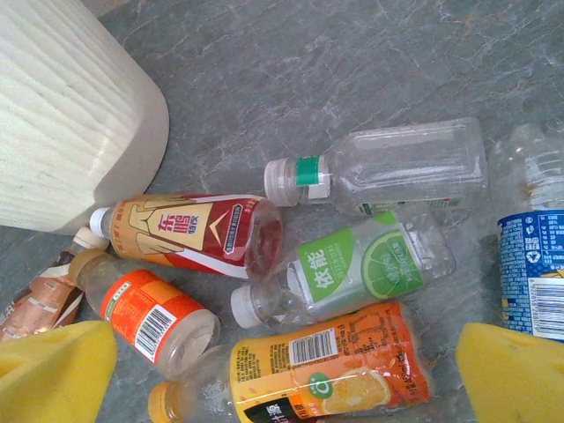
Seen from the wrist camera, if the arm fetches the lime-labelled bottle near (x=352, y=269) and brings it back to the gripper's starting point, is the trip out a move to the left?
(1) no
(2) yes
1
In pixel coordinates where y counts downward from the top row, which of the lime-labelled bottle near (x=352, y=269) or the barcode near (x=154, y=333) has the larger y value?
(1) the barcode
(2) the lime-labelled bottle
1
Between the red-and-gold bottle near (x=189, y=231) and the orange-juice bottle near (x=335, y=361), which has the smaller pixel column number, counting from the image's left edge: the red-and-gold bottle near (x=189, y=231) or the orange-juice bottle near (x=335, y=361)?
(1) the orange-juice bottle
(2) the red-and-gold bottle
2
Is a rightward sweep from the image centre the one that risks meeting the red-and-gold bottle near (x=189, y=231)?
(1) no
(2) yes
1
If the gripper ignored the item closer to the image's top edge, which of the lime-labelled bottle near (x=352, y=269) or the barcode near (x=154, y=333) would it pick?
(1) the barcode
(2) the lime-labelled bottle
1
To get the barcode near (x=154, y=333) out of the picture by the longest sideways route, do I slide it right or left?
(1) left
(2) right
2
